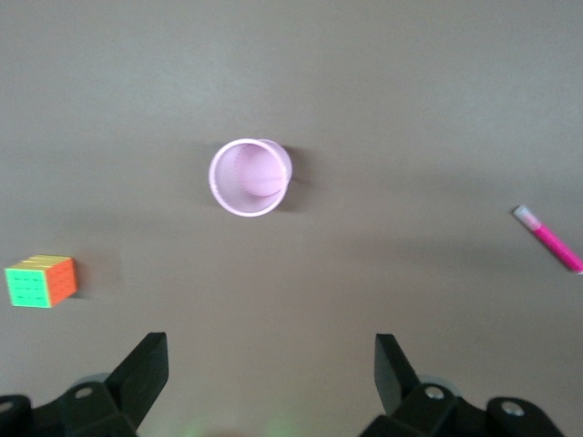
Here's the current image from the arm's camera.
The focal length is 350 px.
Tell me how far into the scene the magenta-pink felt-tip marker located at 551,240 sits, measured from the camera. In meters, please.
About 0.481 m

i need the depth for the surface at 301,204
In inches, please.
About 19.9 in

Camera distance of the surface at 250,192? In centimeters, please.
About 50.5 cm

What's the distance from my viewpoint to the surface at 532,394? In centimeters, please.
About 55.2 cm

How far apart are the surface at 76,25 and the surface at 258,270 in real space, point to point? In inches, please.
About 16.4 in

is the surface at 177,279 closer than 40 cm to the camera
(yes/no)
No

